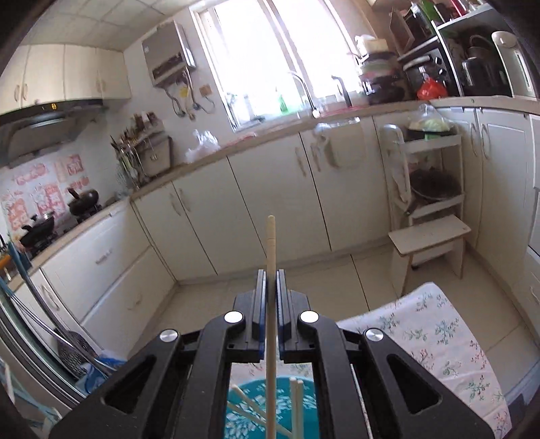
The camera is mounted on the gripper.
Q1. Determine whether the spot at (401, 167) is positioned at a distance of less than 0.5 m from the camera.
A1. No

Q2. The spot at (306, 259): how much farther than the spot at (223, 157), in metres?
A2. 0.216

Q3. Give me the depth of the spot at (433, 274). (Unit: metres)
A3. 0.761

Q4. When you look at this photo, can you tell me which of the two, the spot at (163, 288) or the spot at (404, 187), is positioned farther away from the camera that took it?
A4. spot at (163, 288)

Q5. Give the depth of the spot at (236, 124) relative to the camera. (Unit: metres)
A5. 1.444

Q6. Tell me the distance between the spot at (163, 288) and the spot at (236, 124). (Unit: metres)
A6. 1.326

